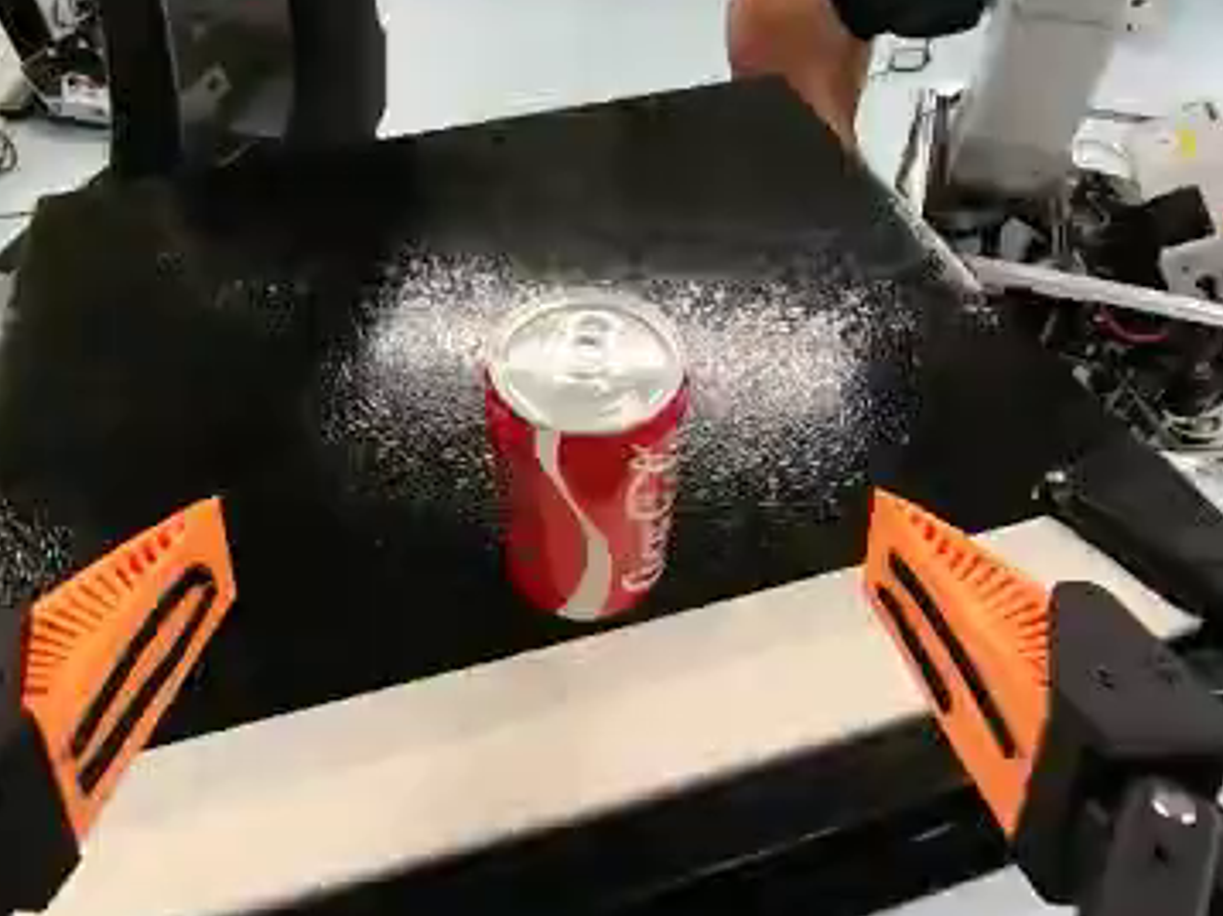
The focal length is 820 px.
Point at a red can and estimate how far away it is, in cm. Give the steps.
Pixel: (589, 463)
Endpoints: (496, 463), (677, 449)
Apparent size = √((677 - 496)² + (463 - 449)²) = 182 px
Physical size ≈ 5.0 cm
Depth = focal length · physical size / apparent size = 820 · 5.0 / 182 = 22.5 cm
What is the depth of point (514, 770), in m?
0.245
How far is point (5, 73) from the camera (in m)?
2.301
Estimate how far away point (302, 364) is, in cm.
36.9
